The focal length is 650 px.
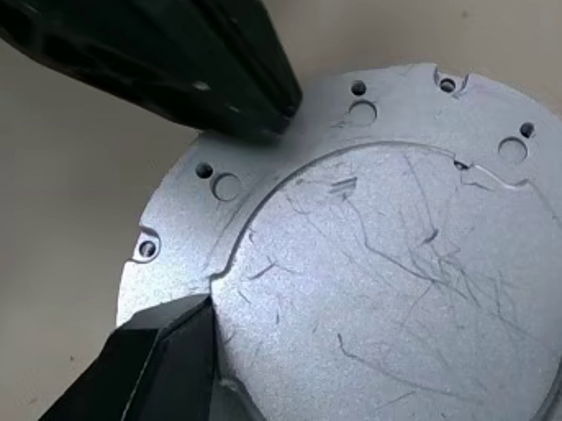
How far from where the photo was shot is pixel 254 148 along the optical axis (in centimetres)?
10.8

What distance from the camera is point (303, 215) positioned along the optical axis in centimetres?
10.3

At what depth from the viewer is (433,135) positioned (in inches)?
4.18

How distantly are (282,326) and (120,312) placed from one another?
0.088 feet

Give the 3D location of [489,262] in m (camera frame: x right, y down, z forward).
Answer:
(0.032, 0.008, 0.098)

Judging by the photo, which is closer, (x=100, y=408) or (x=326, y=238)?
(x=100, y=408)

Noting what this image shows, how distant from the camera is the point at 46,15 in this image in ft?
0.28

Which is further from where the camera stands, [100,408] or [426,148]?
[426,148]

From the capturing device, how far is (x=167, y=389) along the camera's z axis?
7.5cm

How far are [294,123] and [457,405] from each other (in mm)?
52

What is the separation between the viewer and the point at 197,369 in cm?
8.9

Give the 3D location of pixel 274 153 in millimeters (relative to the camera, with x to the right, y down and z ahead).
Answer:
(-1, -9, 108)

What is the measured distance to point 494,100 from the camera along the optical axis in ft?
0.35

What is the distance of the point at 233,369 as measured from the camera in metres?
0.10

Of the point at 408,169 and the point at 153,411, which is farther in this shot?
the point at 408,169

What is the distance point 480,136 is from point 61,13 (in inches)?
2.59

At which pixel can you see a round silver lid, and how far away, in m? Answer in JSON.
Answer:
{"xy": [402, 338], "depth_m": 0.096}

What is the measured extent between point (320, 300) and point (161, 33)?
0.04m
